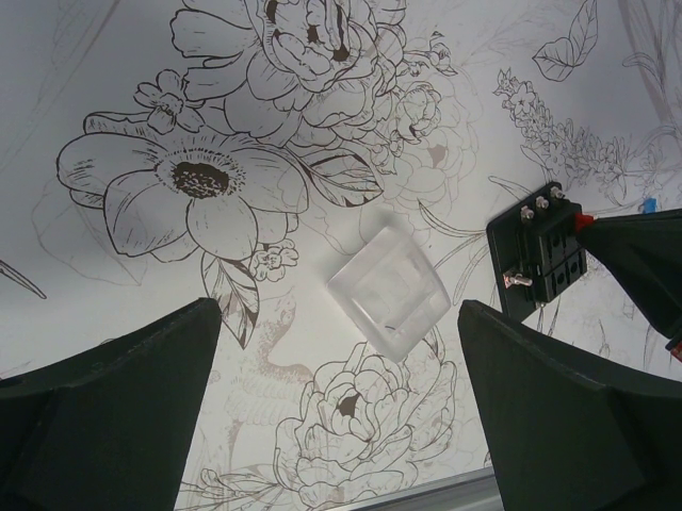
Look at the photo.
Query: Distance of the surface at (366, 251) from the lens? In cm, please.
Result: 22.0 centimetres
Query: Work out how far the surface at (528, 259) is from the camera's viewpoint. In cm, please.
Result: 28.0 centimetres
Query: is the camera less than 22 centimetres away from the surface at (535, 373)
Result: Yes
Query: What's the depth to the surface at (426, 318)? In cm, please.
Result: 22.5 centimetres
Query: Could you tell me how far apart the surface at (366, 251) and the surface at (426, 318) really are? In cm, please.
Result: 4.9 centimetres
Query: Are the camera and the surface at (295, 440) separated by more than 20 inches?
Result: No
